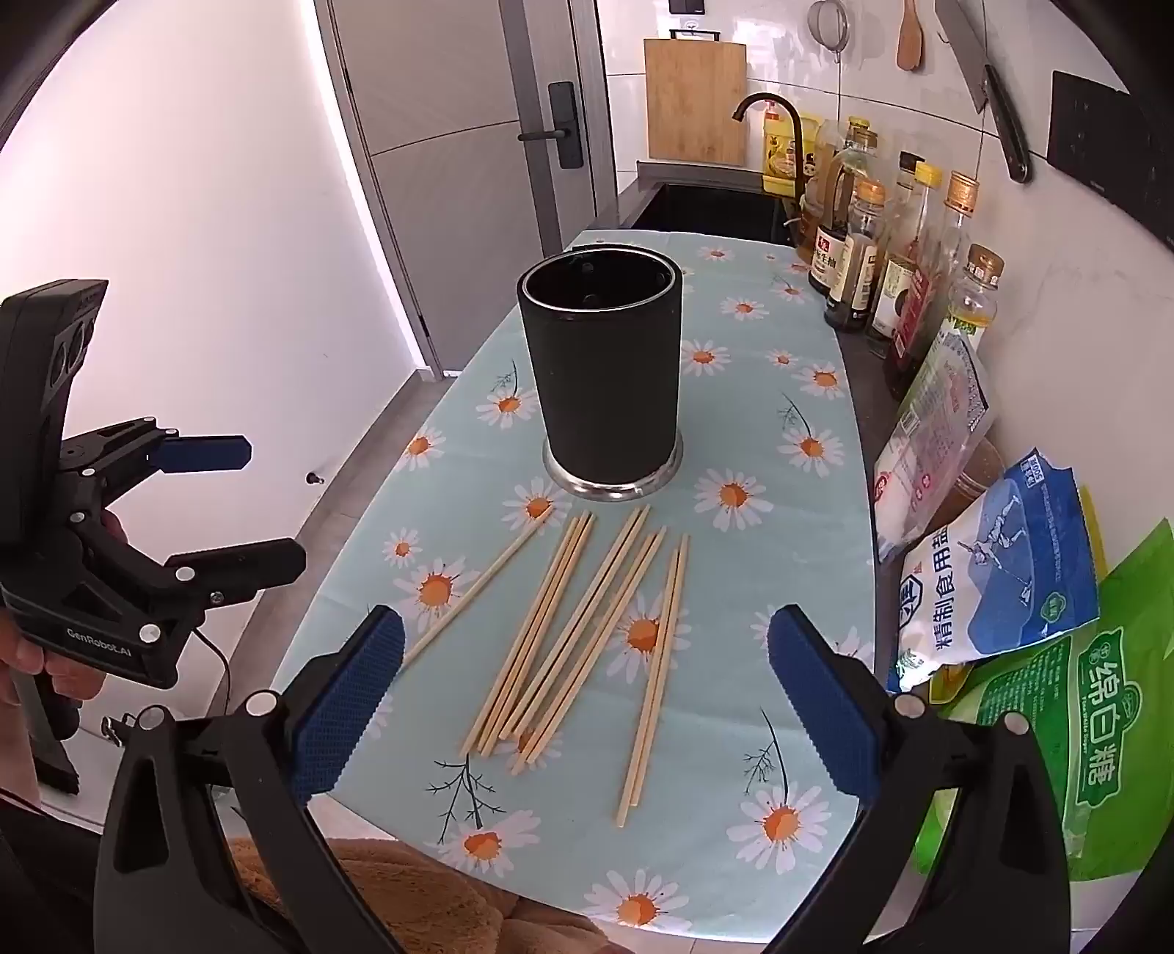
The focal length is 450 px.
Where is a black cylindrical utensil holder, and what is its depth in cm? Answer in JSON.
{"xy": [585, 289], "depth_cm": 32.0}
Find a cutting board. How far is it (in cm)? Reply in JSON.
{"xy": [690, 114], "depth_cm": 82.0}
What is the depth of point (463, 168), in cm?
114.4
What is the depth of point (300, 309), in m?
1.239
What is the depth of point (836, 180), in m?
0.405
